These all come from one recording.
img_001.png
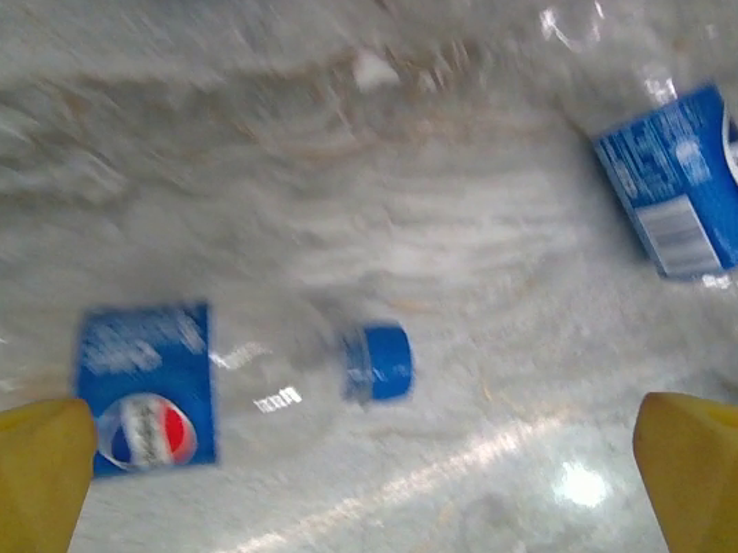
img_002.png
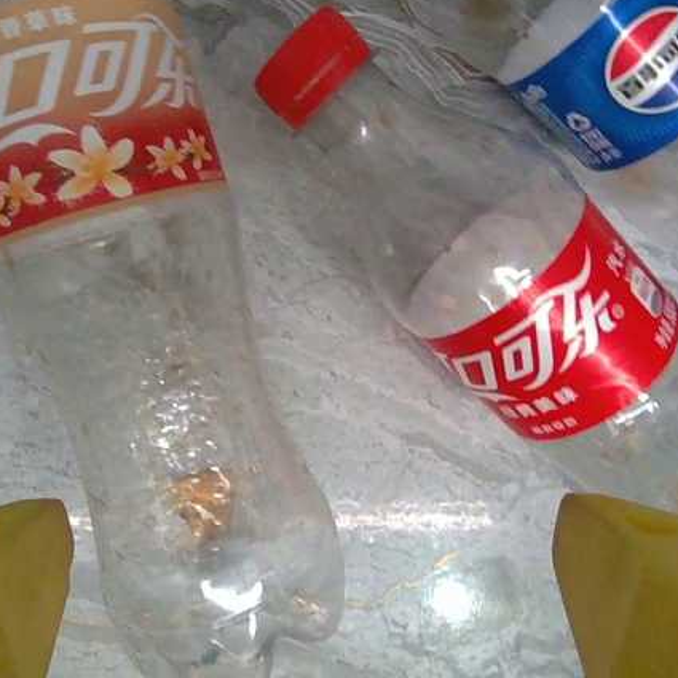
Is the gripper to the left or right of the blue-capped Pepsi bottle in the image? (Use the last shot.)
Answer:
Left
